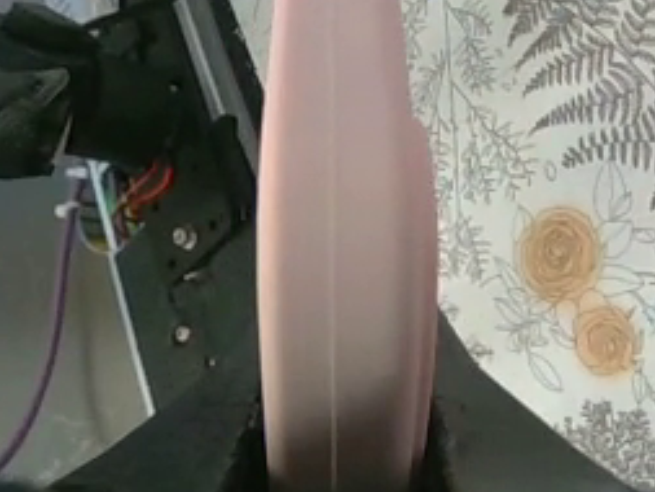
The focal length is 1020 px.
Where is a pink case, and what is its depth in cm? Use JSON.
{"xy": [348, 200], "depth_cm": 7.3}
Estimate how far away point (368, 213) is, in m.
0.073
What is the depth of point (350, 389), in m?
0.076
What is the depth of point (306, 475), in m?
0.081
